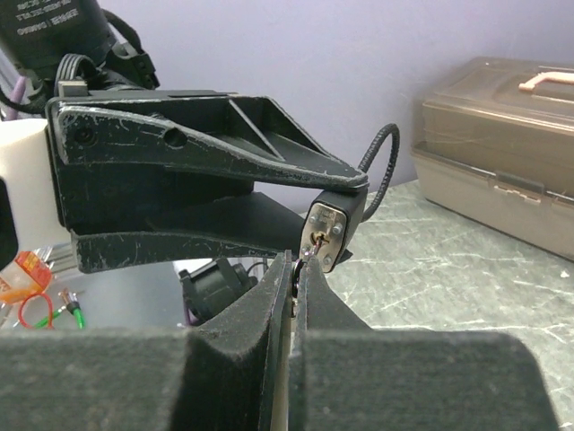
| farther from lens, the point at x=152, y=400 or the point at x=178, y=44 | the point at x=178, y=44 |
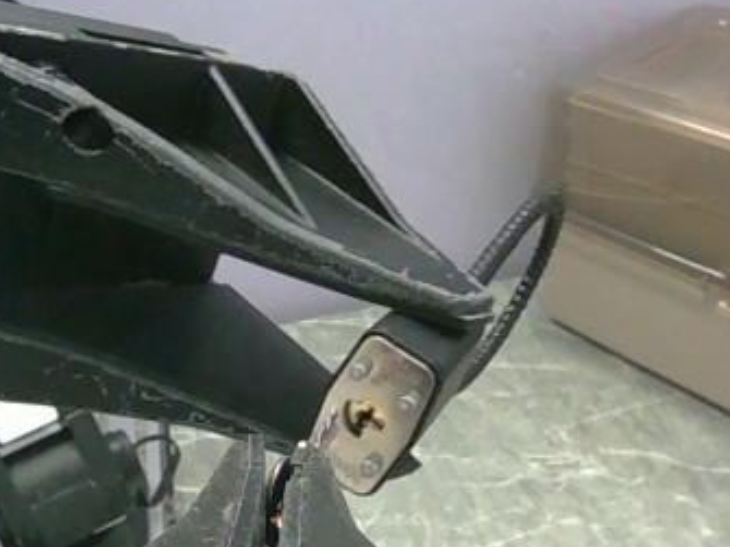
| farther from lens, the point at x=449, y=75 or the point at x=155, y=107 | the point at x=449, y=75 |
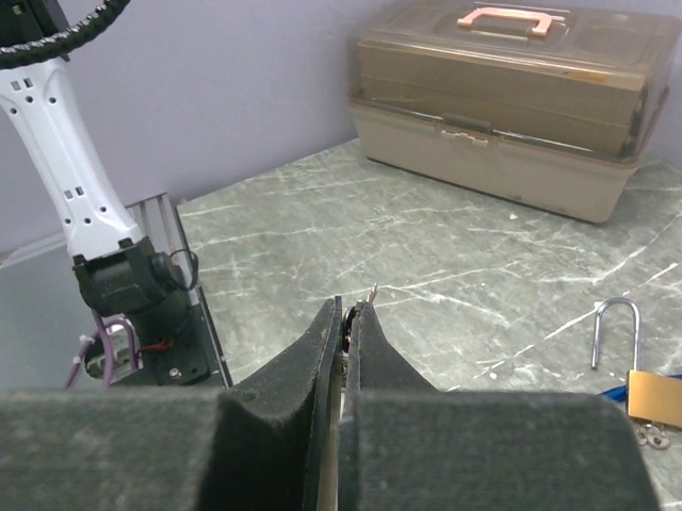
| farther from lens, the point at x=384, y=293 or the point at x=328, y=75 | the point at x=328, y=75 |
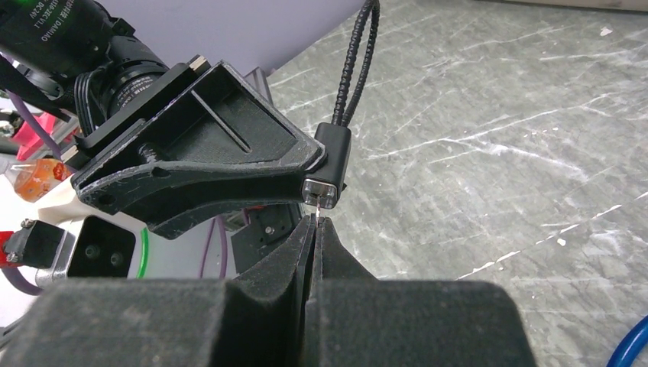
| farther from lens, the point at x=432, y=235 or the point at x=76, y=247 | the point at x=432, y=235 |
